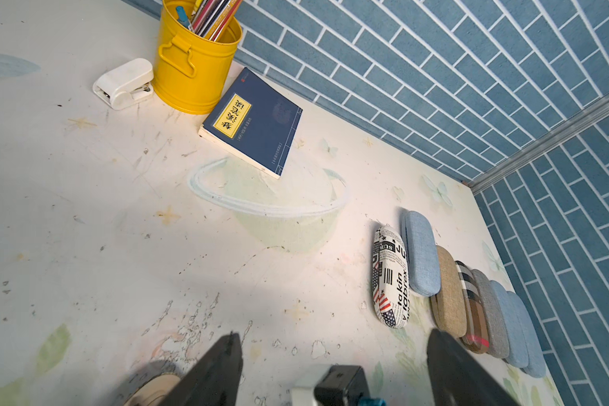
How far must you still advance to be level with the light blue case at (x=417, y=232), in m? 0.352 m
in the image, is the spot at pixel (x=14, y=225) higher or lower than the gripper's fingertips higher
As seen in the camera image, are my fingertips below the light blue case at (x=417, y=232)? yes
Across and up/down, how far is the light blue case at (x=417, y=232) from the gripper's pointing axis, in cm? right 16.0 cm, then down 21.2 cm
